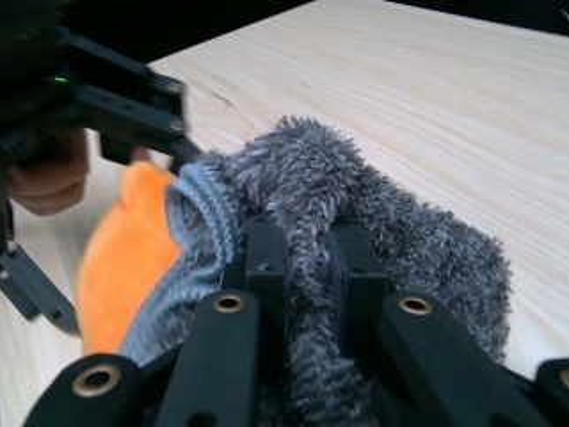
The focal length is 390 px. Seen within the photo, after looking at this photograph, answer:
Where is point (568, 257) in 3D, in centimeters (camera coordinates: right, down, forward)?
(16.5, 2.5, 23.4)

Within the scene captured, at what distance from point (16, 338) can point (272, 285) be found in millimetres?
234

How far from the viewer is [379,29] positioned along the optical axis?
0.522 m

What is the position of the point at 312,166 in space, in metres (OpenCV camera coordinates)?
(0.007, -0.012, 0.098)

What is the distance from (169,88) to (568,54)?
1.399ft

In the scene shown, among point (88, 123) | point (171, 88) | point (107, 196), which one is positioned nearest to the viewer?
point (88, 123)

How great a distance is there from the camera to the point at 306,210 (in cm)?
9.3

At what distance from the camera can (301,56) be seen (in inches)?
19.24

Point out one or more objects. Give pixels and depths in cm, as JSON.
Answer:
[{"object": "orange plush toy", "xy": [127, 258], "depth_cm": 11.1}]

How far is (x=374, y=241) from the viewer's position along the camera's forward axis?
10.1 centimetres

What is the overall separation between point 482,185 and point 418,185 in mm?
43

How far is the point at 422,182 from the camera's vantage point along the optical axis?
0.293 metres

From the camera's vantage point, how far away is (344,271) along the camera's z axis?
7.7 centimetres

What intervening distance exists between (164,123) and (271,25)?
482mm

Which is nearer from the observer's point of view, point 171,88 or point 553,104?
point 171,88

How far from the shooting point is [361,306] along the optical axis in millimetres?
76

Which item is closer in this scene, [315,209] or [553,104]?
[315,209]

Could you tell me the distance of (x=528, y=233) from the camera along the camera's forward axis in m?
0.249
